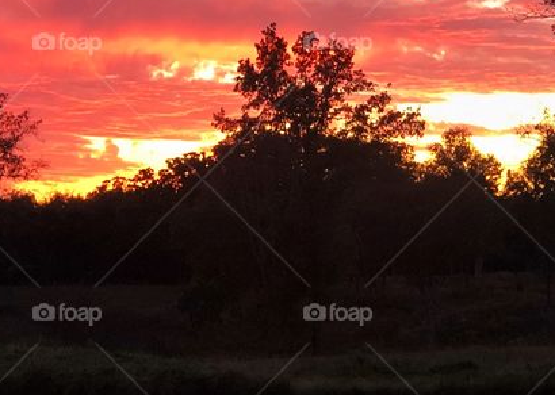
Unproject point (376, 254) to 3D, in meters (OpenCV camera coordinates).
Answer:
(5.39, 3.10, 66.63)

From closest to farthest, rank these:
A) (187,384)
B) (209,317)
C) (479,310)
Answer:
1. (187,384)
2. (209,317)
3. (479,310)

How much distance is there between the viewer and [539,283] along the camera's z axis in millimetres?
76538

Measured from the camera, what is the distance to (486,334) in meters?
56.5

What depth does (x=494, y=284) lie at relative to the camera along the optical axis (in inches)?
3019

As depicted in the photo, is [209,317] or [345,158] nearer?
[345,158]

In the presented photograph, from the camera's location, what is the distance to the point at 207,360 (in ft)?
129

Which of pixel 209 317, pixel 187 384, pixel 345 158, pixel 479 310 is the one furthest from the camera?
pixel 479 310

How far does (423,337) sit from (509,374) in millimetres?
18781

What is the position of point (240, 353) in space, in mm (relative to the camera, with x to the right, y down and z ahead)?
(-1345, 5672, 45320)

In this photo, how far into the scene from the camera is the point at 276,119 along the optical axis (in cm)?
4425

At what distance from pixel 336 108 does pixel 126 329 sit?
22578 millimetres

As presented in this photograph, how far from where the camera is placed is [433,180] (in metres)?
71.2

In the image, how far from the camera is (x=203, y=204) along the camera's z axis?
156ft

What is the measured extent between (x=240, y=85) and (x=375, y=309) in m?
18.7

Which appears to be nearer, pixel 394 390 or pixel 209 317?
pixel 394 390

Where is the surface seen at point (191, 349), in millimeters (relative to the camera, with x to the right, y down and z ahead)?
(-3464, 6129, 50338)

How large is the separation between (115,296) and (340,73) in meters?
35.6

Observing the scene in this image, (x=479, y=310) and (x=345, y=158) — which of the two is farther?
(x=479, y=310)

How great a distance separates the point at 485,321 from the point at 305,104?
2052cm

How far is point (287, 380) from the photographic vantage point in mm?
36184

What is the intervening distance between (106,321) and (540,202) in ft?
88.9

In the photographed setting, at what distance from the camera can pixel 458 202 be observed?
68.5 metres
